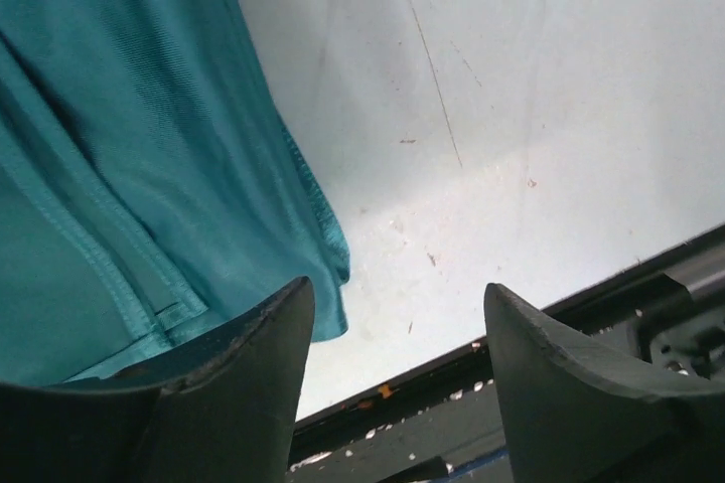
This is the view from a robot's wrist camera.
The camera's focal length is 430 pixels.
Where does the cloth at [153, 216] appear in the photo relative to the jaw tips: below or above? Above
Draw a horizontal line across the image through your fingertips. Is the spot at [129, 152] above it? Yes
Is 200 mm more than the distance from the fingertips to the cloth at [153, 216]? Yes
